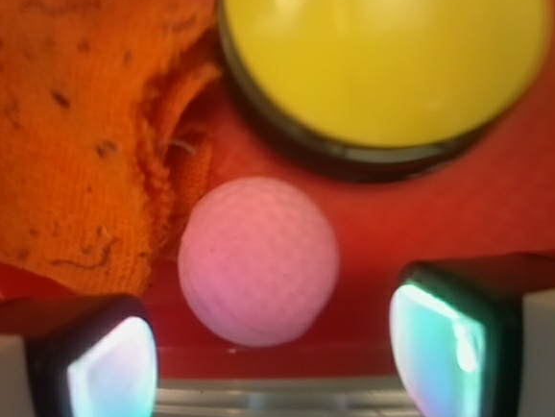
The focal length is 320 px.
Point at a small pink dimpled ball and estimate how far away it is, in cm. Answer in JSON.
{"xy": [259, 259], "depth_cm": 6.9}
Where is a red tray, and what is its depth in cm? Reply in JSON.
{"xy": [482, 214], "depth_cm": 9.4}
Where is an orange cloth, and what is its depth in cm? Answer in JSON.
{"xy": [69, 117], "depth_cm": 7.0}
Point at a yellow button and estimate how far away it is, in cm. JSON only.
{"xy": [381, 46], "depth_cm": 6.4}
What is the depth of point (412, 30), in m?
0.06
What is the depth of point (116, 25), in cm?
6.9
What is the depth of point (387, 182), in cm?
9.4
